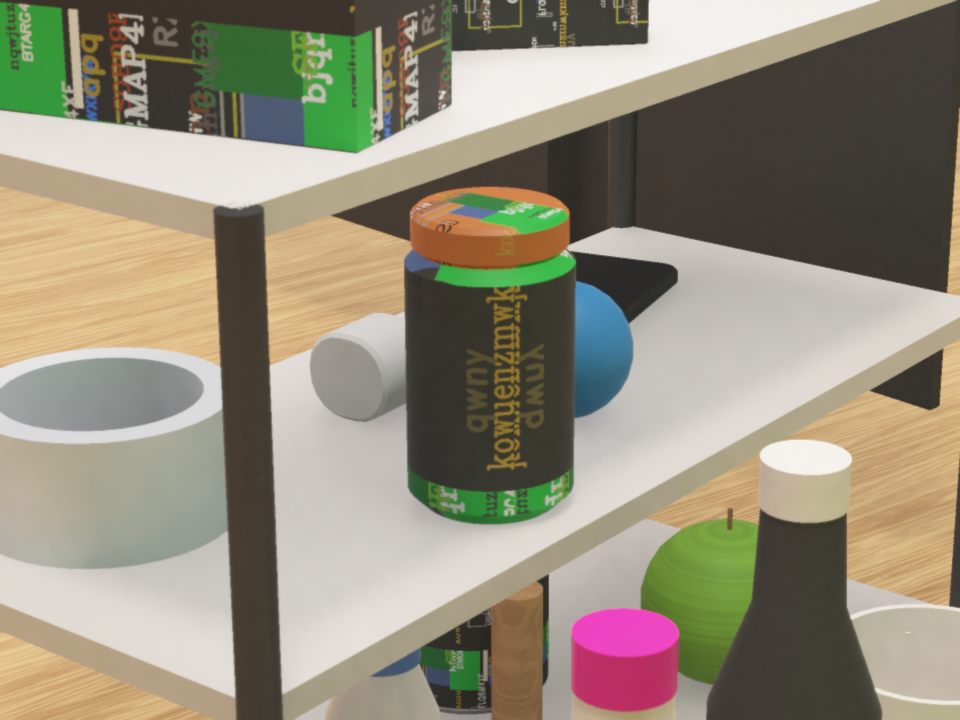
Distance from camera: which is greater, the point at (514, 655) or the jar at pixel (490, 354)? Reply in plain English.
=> Of the point at (514, 655) and the jar at pixel (490, 354), the one with the larger depth is the point at (514, 655).
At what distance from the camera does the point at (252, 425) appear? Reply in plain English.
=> The depth of the point at (252, 425) is 27.4 inches.
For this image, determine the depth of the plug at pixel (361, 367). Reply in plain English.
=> In this image, the depth of the plug at pixel (361, 367) is roughly 37.4 inches.
